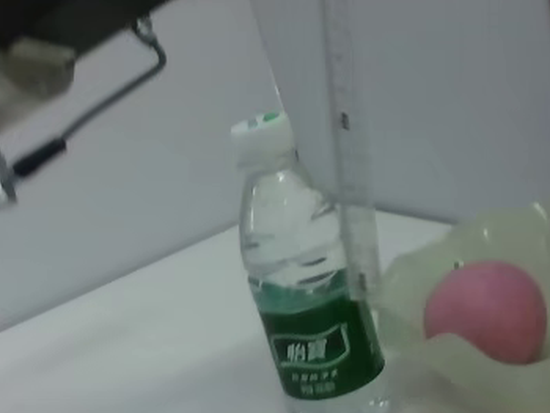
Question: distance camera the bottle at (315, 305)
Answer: It's roughly 0.495 m from the lens.

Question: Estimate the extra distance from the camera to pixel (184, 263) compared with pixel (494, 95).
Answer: 0.219 m, approximately.

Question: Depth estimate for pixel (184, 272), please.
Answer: Somewhere near 0.890 m.

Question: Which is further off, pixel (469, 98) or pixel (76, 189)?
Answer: Looks like pixel (76, 189).

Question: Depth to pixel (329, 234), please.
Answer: Around 0.497 m.

